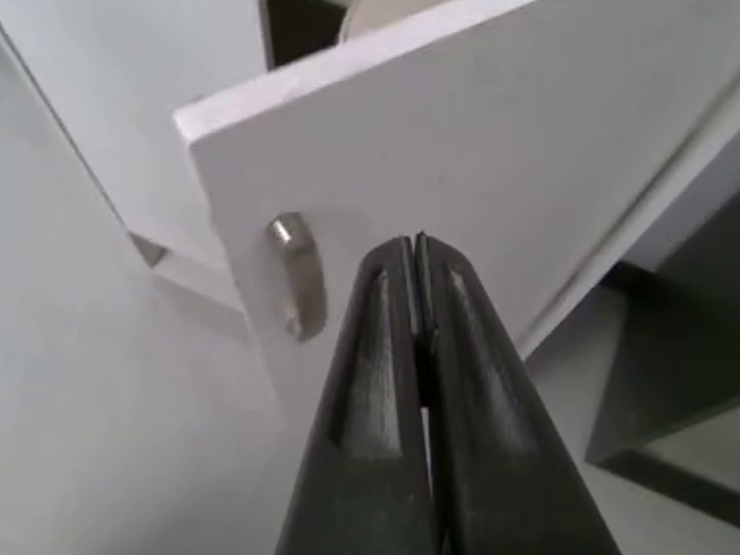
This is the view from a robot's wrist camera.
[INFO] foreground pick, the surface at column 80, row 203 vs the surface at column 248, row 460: The surface at column 248, row 460
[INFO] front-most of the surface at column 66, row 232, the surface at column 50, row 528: The surface at column 50, row 528
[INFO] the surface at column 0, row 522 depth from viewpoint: 86.4 cm
